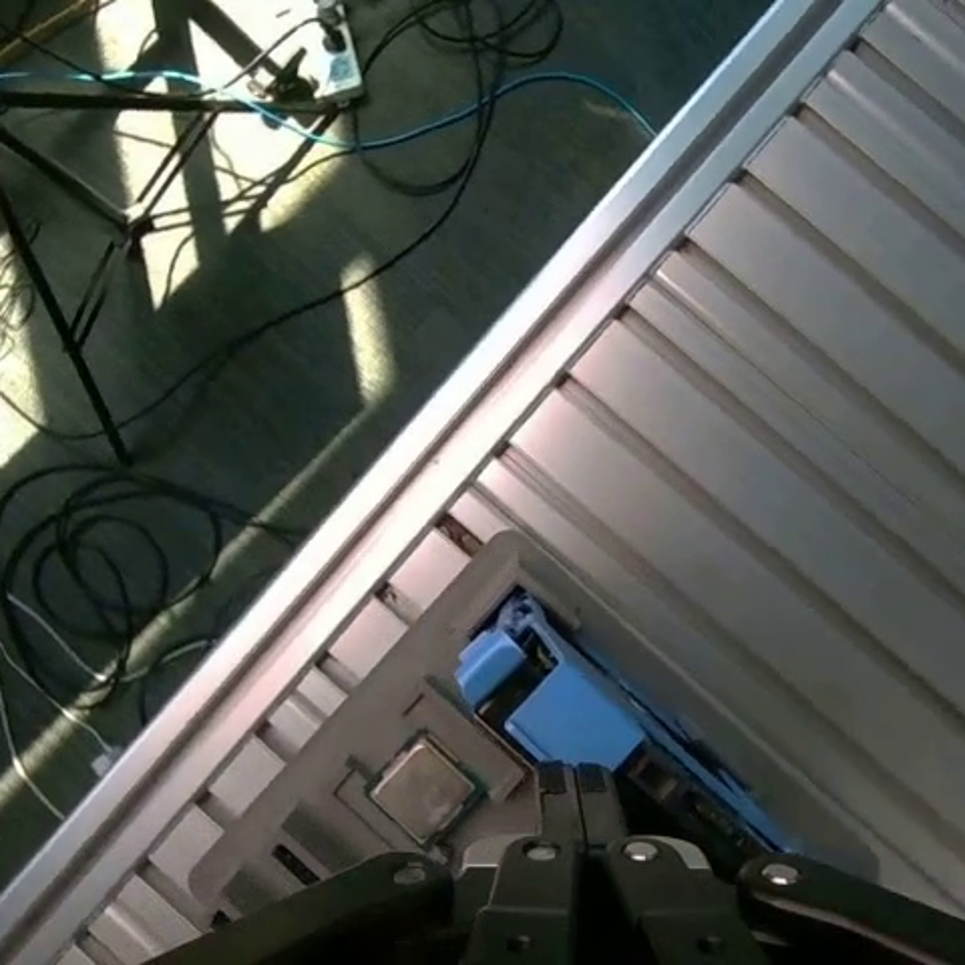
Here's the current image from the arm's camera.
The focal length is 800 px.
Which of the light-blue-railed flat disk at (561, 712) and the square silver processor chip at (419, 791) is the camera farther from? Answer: The square silver processor chip sits farther back.
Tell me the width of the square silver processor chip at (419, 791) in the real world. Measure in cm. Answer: 3.5 centimeters
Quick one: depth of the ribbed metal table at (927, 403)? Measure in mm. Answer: 346 millimeters, roughly.
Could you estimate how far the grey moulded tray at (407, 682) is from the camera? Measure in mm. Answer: That's 332 millimeters.
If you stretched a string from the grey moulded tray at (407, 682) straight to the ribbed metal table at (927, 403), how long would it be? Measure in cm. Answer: roughly 25.5 centimeters
